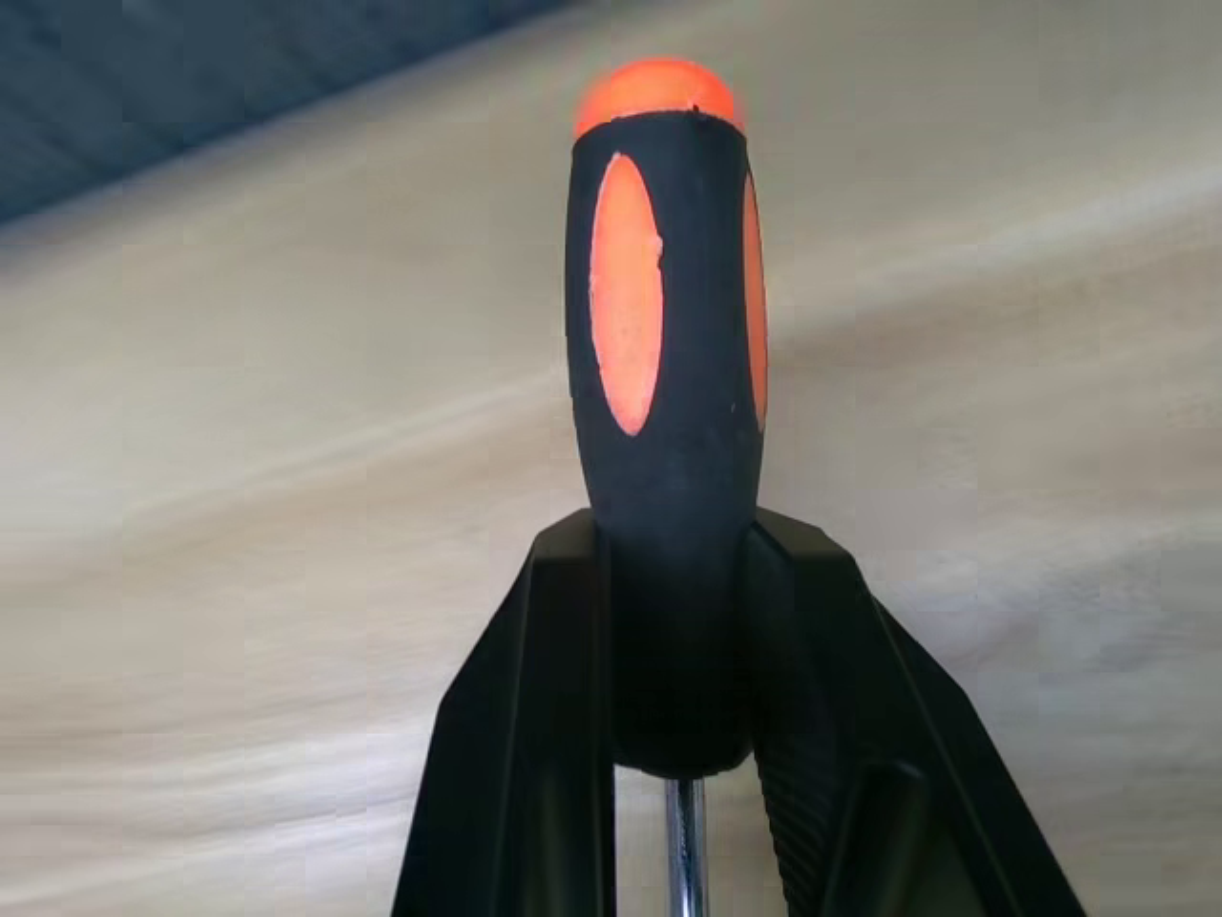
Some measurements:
Prompt: how wide the orange-and-black screwdriver handle at (663, 277) is? In inches, please.
Response: ~0.9 in

Prompt: What's the physical length of the orange-and-black screwdriver handle at (663, 277)? In inches, please.
Response: ~3.2 in

